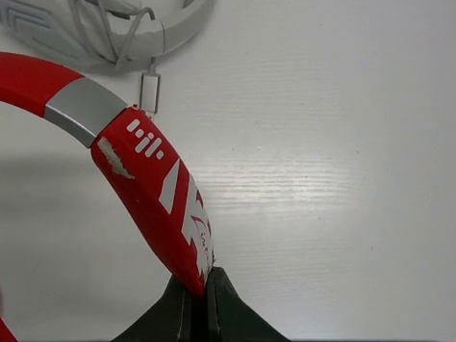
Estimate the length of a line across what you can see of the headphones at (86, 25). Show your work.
Actual size ≈ 16.4 cm
Edge pixels: (4, 25), (202, 25)
Size in pixels = 202 - 4 = 198 px
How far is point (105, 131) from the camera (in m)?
0.095
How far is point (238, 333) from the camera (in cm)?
8.1
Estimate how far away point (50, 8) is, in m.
0.276
